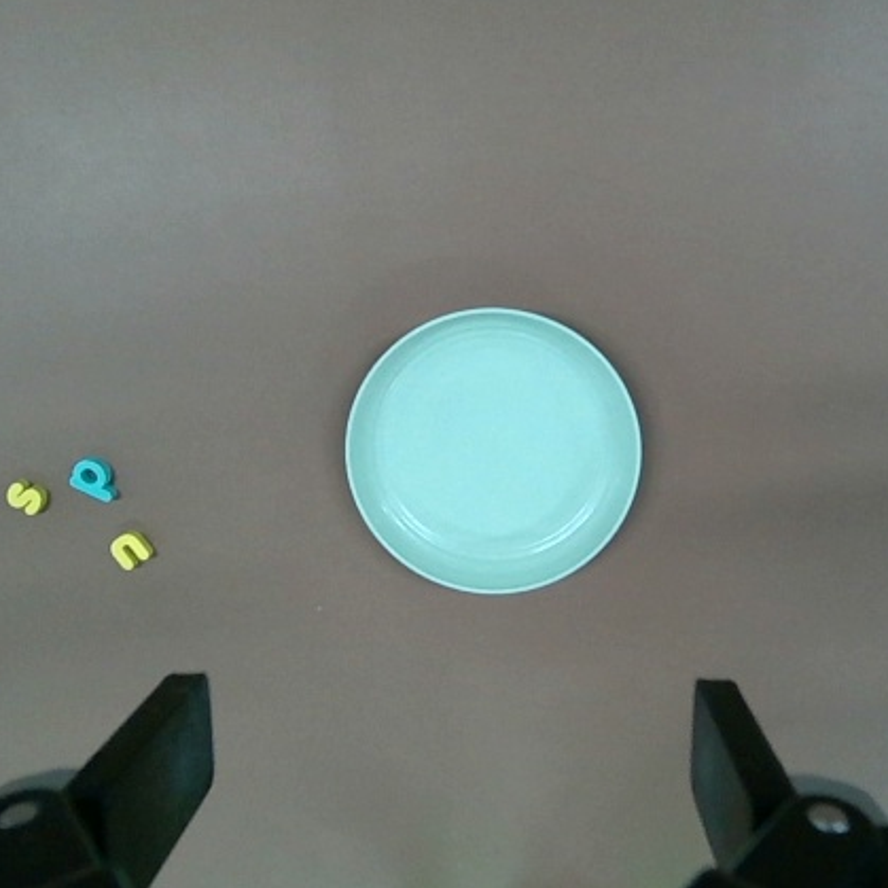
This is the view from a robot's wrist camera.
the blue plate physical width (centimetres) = 19.8
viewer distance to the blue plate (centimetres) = 56.9
